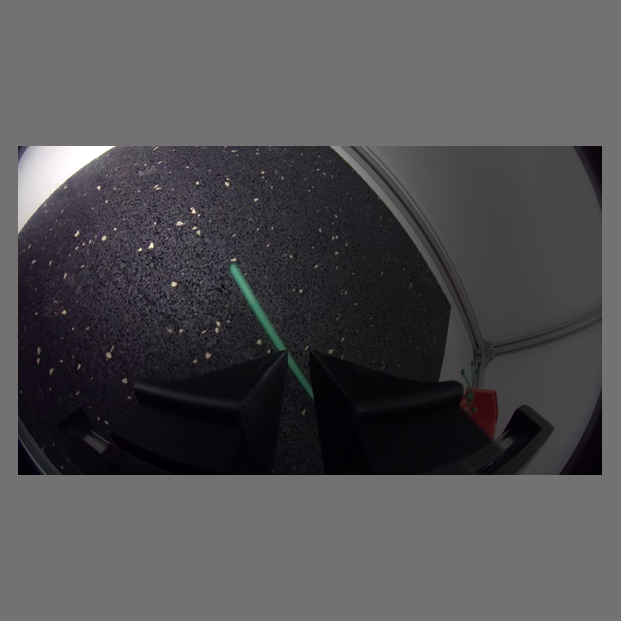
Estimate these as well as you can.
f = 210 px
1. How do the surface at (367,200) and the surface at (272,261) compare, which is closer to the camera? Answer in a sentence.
The closer one is the surface at (272,261).
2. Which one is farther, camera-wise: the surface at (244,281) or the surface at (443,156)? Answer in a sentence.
I'd go with the surface at (443,156).
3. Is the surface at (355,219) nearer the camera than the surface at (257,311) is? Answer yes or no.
No.
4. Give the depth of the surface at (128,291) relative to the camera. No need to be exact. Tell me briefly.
About 5 inches from the camera.
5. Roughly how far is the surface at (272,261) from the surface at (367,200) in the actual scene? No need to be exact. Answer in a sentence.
I get 9 inches.
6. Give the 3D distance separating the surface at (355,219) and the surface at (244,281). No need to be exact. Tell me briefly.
About 7 inches, straight-line.
